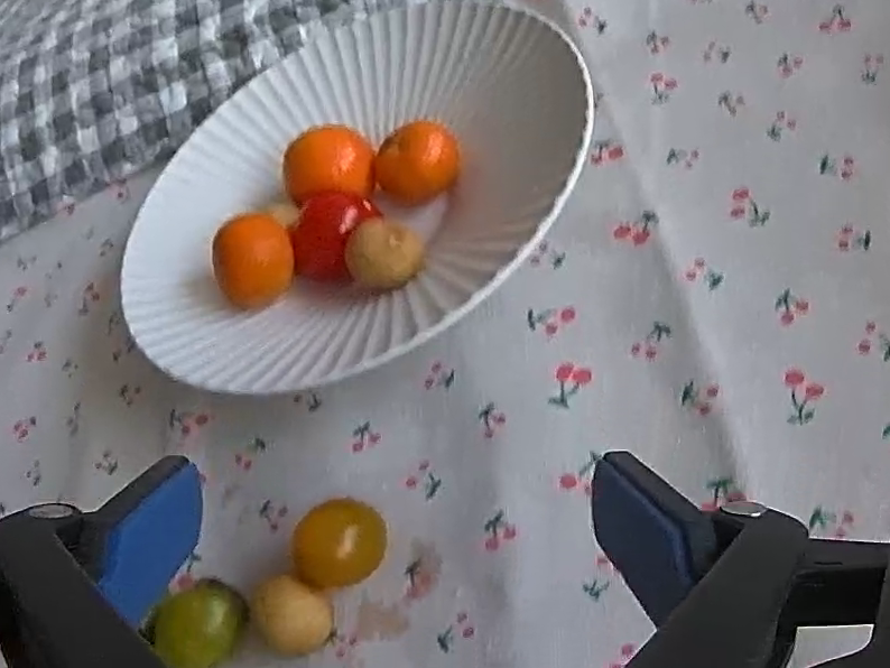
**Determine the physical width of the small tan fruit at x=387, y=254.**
Approximately 1.1 inches

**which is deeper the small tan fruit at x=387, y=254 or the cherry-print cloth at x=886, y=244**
The small tan fruit

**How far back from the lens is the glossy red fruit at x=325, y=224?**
Approximately 12.9 inches

